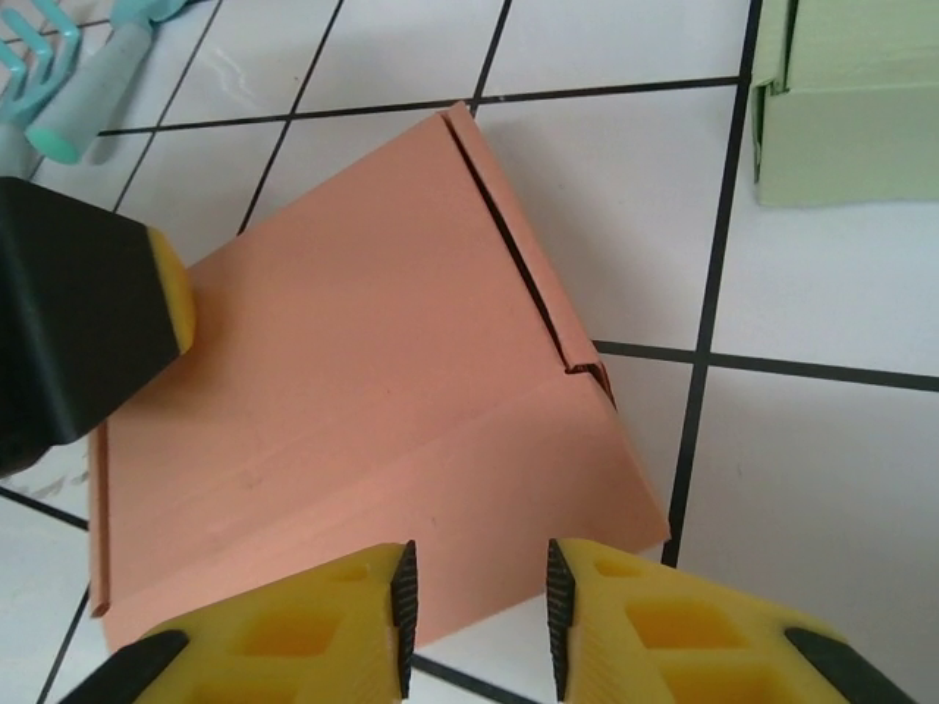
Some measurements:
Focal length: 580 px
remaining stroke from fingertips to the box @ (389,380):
5.8 cm
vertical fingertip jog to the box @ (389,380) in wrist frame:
Up: 0.3 cm
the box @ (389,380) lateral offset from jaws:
Left: 2.2 cm
